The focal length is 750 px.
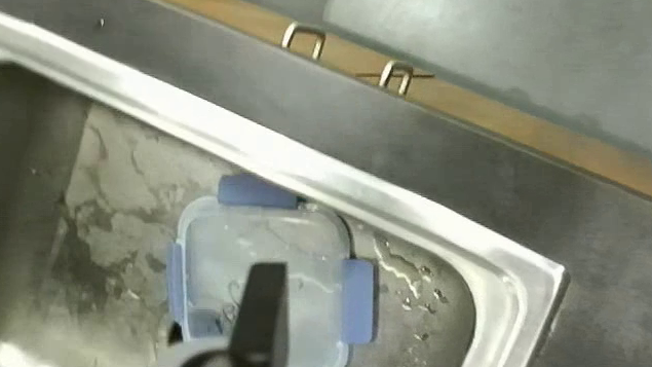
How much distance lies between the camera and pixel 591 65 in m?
1.290

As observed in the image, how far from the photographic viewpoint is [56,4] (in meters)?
0.605

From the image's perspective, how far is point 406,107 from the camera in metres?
0.521

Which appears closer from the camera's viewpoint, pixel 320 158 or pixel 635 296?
pixel 635 296

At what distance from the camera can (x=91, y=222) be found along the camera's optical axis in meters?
0.783

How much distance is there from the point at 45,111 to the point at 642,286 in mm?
562

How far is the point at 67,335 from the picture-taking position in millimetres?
812

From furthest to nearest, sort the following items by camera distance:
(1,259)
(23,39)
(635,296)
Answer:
(1,259)
(23,39)
(635,296)

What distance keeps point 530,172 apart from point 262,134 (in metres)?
0.193

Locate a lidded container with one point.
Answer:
(273, 250)

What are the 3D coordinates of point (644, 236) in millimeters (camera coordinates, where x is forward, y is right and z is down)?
(478, 206, 35)

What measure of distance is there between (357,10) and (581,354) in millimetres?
1019

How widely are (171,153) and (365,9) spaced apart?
764mm

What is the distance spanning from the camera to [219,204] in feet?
2.353

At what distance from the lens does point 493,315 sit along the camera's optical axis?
51.3 cm

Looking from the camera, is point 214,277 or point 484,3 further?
point 484,3

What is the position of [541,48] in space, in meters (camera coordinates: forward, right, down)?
(1.313, 0.378, -0.235)

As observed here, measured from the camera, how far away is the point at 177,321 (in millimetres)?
745
